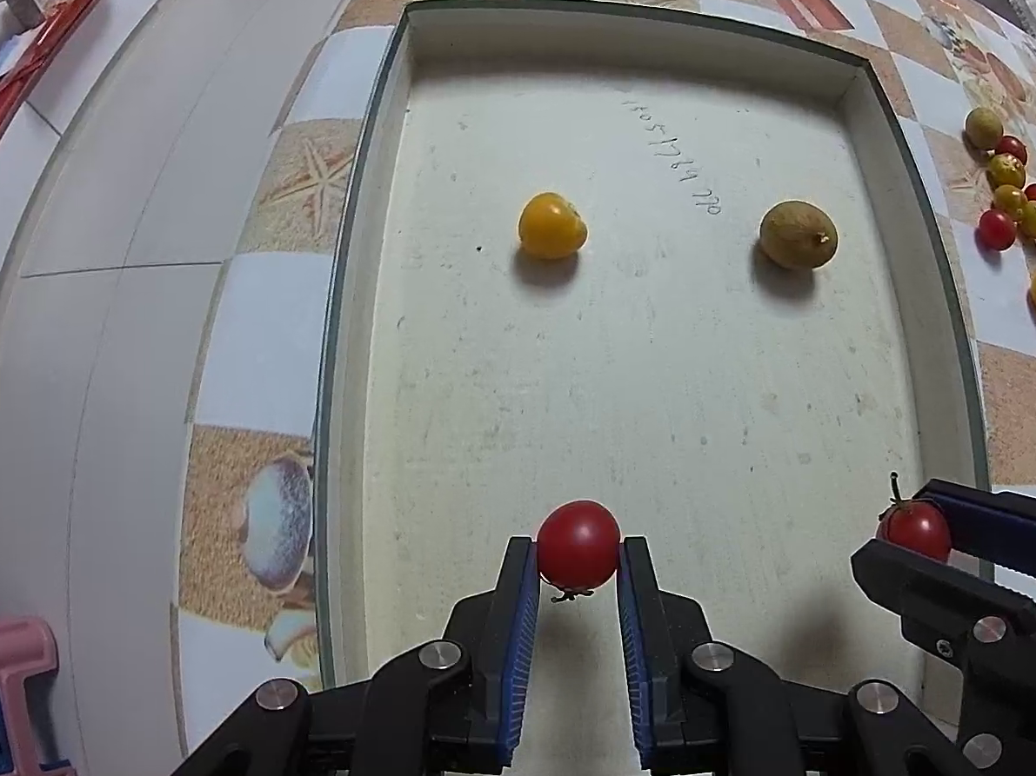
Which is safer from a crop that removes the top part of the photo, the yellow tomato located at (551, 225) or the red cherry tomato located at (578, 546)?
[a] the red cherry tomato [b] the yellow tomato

[a] the red cherry tomato

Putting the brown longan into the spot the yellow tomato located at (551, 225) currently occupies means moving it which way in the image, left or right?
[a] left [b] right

[a] left

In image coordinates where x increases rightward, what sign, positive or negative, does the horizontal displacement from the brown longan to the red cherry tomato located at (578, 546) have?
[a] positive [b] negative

[b] negative

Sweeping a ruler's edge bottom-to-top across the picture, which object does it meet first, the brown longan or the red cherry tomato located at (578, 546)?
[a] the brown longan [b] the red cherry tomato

[b] the red cherry tomato

